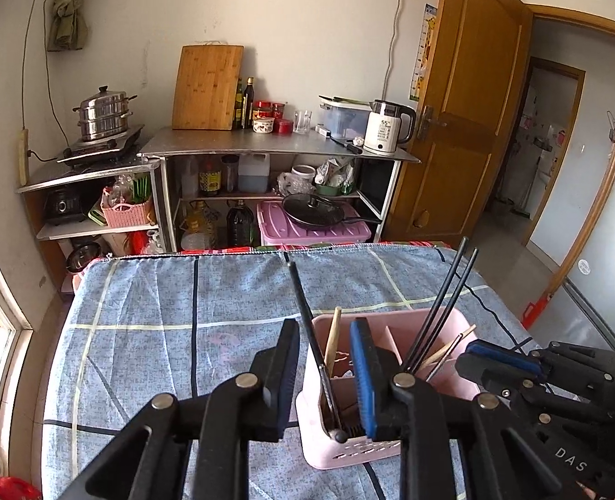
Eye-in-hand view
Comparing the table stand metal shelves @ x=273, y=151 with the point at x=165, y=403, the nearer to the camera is the point at x=165, y=403.
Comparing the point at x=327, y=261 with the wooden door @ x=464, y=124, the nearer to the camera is the point at x=327, y=261.
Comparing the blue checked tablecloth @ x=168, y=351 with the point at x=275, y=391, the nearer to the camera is the point at x=275, y=391.
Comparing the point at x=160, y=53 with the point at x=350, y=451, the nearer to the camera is the point at x=350, y=451.
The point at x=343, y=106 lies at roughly 46.4 inches from the camera.
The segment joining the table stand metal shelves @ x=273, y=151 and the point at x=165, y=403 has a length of 41.1 inches.
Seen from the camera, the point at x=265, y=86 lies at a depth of 48.7 inches.
